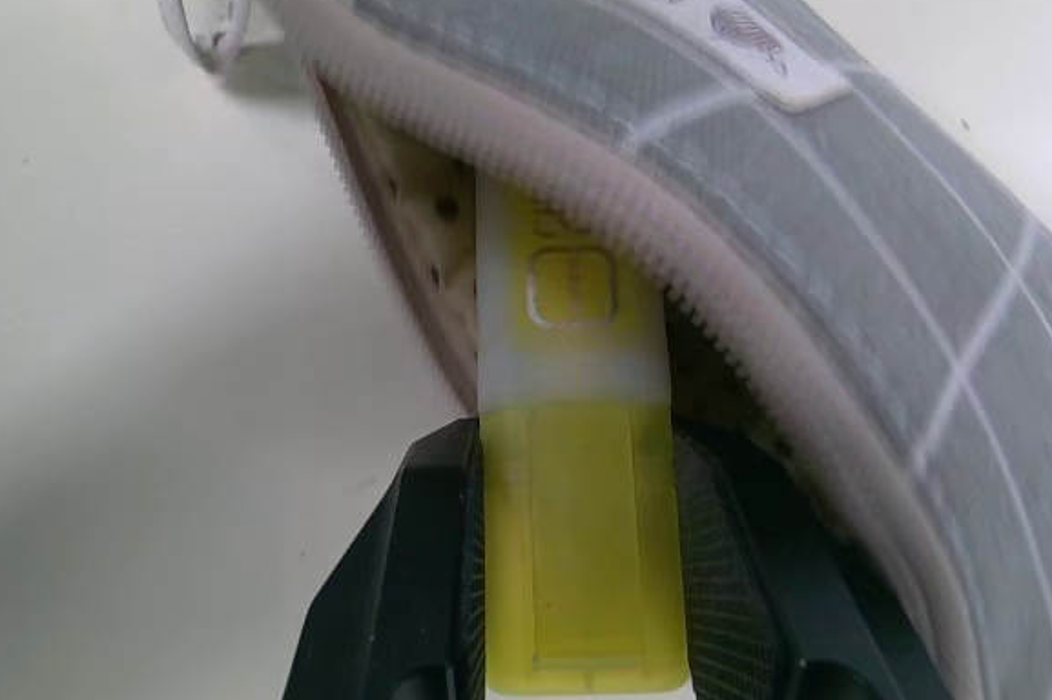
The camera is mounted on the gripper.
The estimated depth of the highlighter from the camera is 8.4 cm.
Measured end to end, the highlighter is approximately 5.6 cm.
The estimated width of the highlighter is 2.3 cm.
